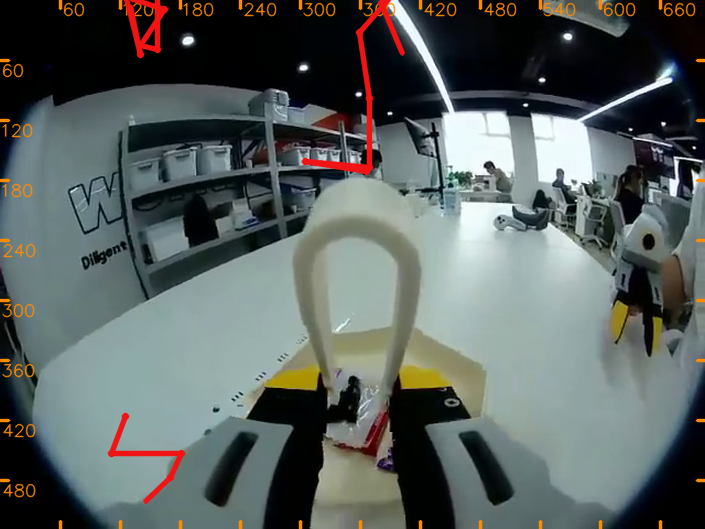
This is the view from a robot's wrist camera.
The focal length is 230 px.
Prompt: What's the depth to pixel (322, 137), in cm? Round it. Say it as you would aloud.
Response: Three hundred twelve centimetres

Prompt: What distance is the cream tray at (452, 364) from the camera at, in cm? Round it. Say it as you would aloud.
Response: Twenty centimetres

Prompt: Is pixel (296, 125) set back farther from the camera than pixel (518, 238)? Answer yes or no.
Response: Yes

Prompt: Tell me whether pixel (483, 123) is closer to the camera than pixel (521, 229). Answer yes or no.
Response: No

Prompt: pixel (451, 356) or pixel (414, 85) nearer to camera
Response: Pixel (451, 356)

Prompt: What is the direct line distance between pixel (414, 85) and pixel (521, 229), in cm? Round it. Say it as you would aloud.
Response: Four hundred twenty-nine centimetres

